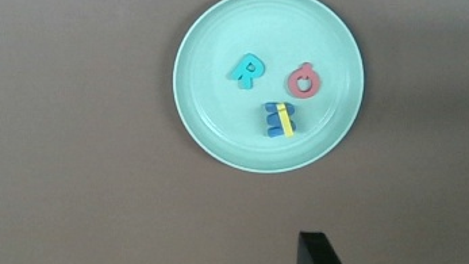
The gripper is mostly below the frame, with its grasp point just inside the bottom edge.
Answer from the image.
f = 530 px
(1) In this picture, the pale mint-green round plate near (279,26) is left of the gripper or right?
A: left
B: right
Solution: B
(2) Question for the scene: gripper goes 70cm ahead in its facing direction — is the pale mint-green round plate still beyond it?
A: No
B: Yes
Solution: A
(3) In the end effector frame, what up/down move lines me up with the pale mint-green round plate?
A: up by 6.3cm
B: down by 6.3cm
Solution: A
